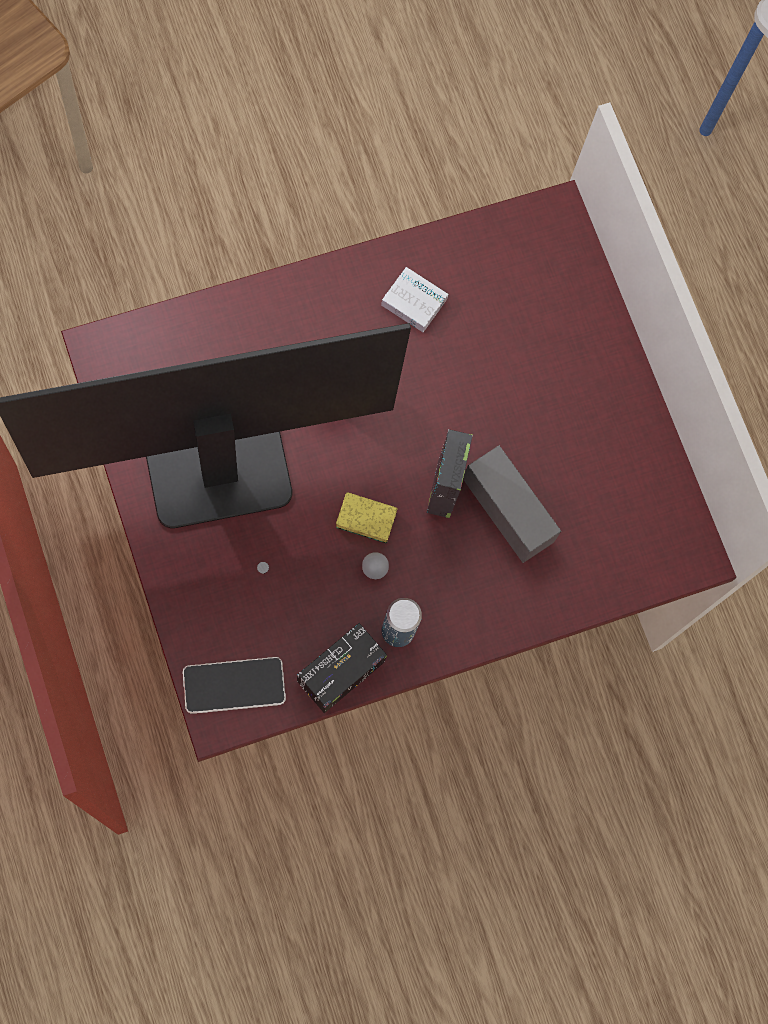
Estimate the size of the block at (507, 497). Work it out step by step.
Physical size ≈ 17.6 cm
Opposite edges: (479, 458), (543, 549)
Size in the image = sqrt((543 - 479)^2 + (549 - 458)^2) = 111 px
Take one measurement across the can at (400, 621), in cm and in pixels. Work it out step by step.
Physical size ≈ 5.3 cm
Opposite edges: (385, 615), (417, 628)
Size in the image = sqrt((417 - 385)^2 + (628 - 615)^2) = 35 px
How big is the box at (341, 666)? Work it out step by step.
Physical size ≈ 13.0 cm
Opposite edges: (309, 694), (374, 640)
Size in the image = sqrt((374 - 309)^2 + (694 - 640)^2) = 85 px
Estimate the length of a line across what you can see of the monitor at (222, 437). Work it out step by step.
Physical size ≈ 55.7 cm
Opposite edges: (30, 473), (393, 407)
Size in the image = sqrt((393 - 30)^2 + (473 - 407)^2) = 369 px
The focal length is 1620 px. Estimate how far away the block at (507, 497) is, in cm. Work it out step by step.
Depth = focal length * physical size / size in the image = 1620 * 17.6 / 111 = 256.9 cm
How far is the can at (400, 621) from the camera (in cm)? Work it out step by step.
Depth = focal length * physical size / size in the image = 1620 * 5.3 / 35 = 245.3 cm
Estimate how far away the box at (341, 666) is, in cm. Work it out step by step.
Depth = focal length * physical size / size in the image = 1620 * 13.0 / 85 = 247.8 cm
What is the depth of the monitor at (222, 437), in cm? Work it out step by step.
Depth = focal length * physical size / size in the image = 1620 * 55.7 / 369 = 244.5 cm
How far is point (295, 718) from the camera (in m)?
2.52
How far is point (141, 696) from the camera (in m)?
3.14
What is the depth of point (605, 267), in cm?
275.0
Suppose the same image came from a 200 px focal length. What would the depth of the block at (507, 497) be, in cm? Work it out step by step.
Depth = focal length * physical size / size in the image = 200 * 17.6 / 111 = 31.7 cm
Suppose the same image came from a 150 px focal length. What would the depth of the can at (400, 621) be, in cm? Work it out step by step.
Depth = focal length * physical size / size in the image = 150 * 5.3 / 35 = 22.7 cm
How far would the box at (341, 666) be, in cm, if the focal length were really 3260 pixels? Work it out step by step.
Depth = focal length * physical size / size in the image = 3260 * 13.0 / 85 = 498.6 cm
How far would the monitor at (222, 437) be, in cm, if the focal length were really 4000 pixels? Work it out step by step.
Depth = focal length * physical size / size in the image = 4000 * 55.7 / 369 = 603.8 cm
